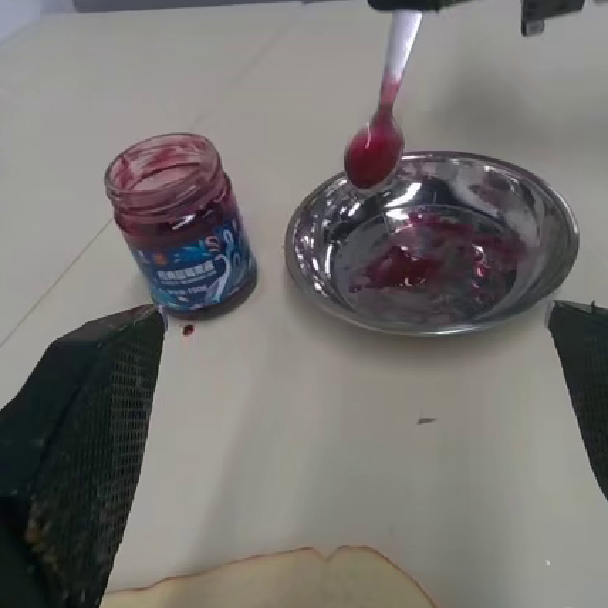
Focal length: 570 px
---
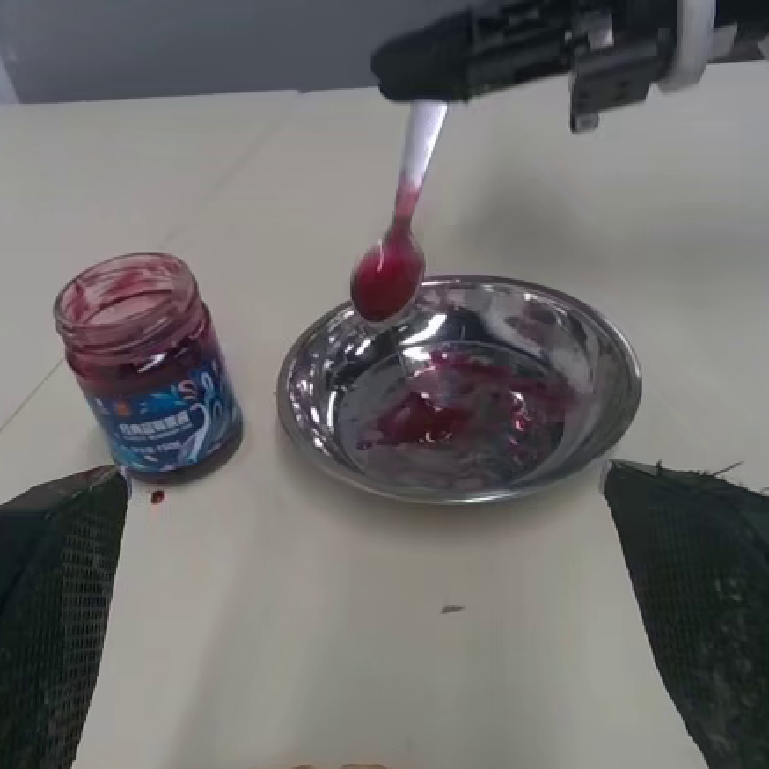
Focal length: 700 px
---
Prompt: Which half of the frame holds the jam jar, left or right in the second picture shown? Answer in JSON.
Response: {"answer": "left"}

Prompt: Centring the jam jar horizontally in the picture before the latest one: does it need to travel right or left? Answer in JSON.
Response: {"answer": "right"}

